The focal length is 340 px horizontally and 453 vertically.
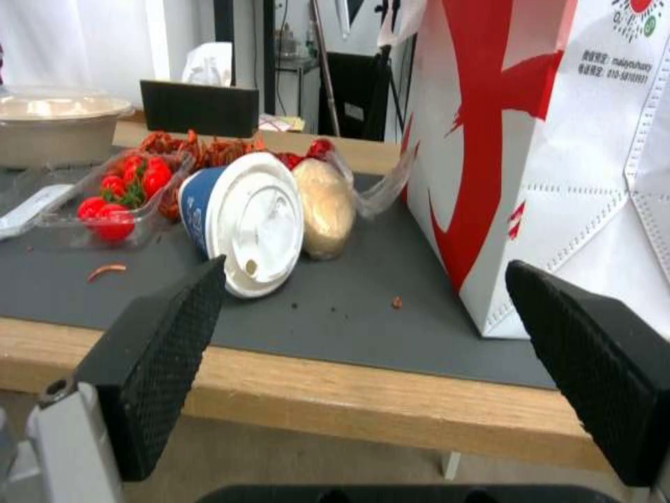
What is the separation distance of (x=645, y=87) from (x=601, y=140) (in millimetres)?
32

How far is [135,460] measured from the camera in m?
0.077

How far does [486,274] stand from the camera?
25.6cm

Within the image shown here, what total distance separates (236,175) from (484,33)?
0.207 m

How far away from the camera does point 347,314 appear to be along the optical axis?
11.48 inches

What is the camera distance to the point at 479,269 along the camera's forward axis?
26.8 cm

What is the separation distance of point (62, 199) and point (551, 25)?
0.478 meters

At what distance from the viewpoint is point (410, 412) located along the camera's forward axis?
0.216m

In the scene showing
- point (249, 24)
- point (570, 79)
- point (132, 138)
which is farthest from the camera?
point (249, 24)

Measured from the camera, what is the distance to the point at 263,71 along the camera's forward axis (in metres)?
1.339

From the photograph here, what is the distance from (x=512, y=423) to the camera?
214mm

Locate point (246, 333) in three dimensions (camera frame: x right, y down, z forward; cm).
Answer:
(-7.0, 4.6, 26.0)

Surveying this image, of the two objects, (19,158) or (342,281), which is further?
(19,158)

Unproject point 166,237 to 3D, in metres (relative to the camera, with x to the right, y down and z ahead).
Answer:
(-0.185, -0.013, 0.366)

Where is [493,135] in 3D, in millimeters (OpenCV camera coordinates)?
(114, -64, 247)

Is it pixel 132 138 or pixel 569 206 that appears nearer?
pixel 569 206

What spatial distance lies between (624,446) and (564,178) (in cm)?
18.5

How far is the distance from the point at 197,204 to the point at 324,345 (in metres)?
0.145

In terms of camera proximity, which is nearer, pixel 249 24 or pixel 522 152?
pixel 522 152

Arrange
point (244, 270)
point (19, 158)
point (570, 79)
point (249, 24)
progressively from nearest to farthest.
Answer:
1. point (570, 79)
2. point (244, 270)
3. point (19, 158)
4. point (249, 24)

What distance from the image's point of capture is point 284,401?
0.715ft

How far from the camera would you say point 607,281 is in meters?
0.253

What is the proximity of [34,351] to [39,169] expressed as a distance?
12.82 inches
